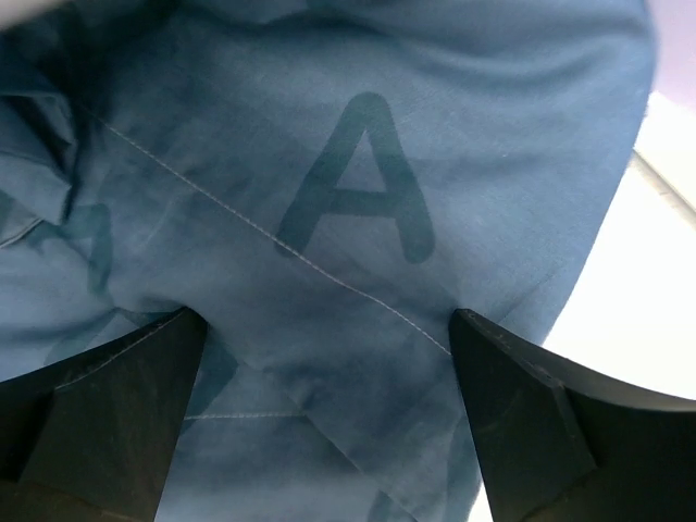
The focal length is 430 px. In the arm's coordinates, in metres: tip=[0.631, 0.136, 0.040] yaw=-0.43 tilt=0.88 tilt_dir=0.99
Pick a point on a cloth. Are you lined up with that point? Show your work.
Cloth: at (348, 196)
Going straight down, the gripper lands at: (327, 316)
Error right in the image ≈ 0.005 m
Error up in the image ≈ 0.041 m
Image right, in the arm's axes = (cos(yaw), sin(yaw)) = (cos(-0.43), sin(-0.43)) = (0.909, -0.417)
Image up, in the arm's axes = (-sin(yaw), cos(yaw)) = (0.417, 0.909)
Move = error right * image right + error up * image up = 0.005 * (0.909, -0.417) + 0.041 * (0.417, 0.909) = (0.022, 0.035) m
Target = tip + move = (0.631, 0.136) + (0.022, 0.035) = (0.653, 0.171) m
Length of the move = sqrt(0.022^2 + 0.035^2) = 0.041 m
Lined up (within 0.02 m)? 0.041 >= 0.02, so no
